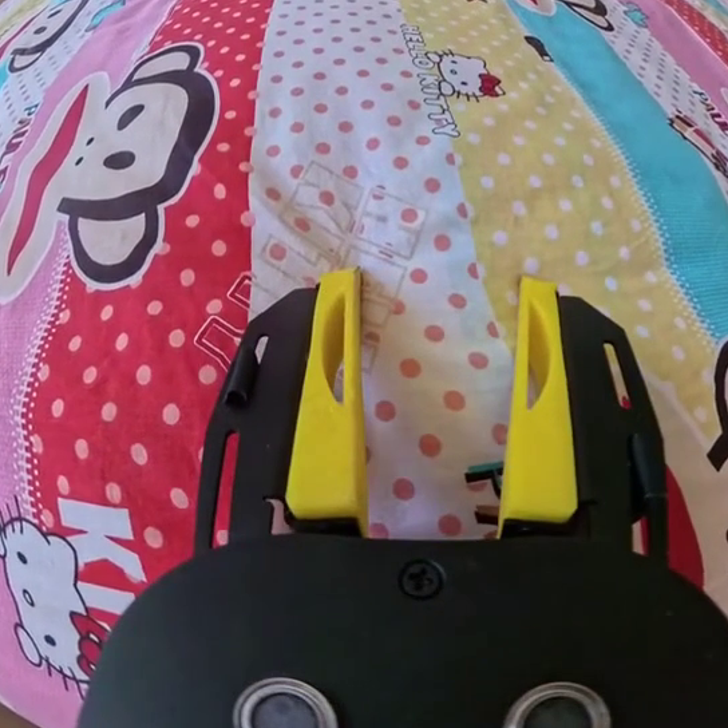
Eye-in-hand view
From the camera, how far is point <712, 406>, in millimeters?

145 mm

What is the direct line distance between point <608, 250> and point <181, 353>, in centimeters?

22 cm

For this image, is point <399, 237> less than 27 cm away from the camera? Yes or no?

Yes

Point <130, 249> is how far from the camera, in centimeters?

18 cm

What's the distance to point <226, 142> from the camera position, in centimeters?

20 cm

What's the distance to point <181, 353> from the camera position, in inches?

6 in

